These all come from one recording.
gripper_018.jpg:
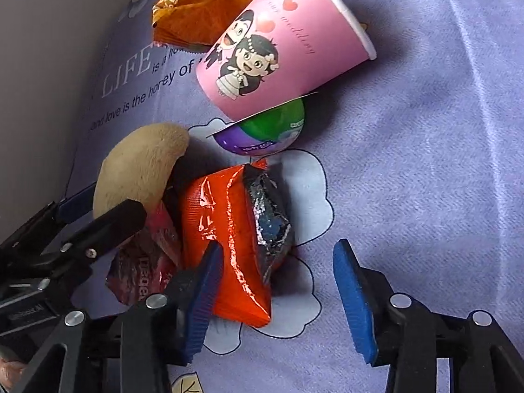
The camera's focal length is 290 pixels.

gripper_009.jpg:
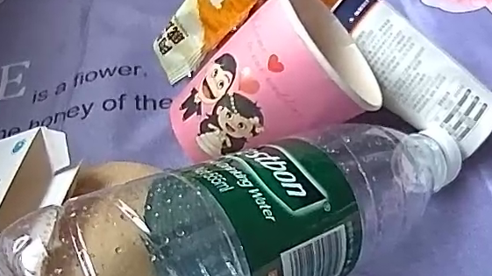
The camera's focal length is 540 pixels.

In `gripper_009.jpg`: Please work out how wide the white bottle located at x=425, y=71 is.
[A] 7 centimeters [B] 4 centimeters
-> B
